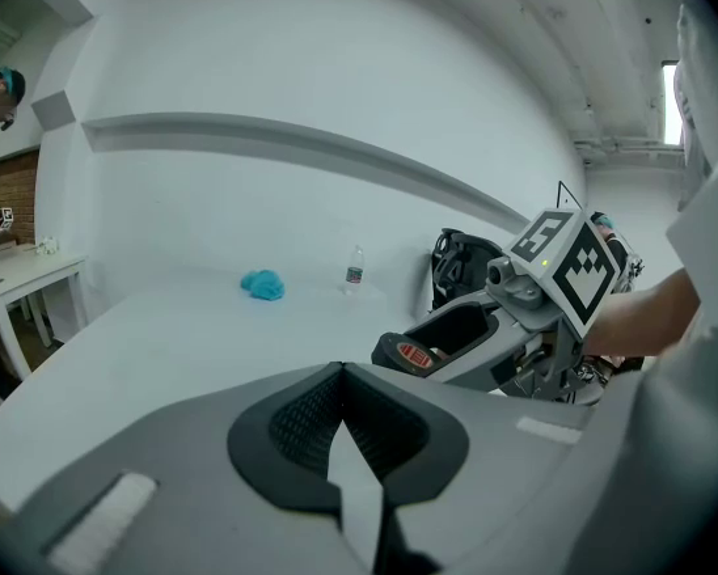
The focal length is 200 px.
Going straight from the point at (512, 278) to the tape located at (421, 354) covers one hundred ten millimetres.
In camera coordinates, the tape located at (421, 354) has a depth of one hundred eighty-seven millimetres.
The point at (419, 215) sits one thousand two hundred thirty-six millimetres from the camera.
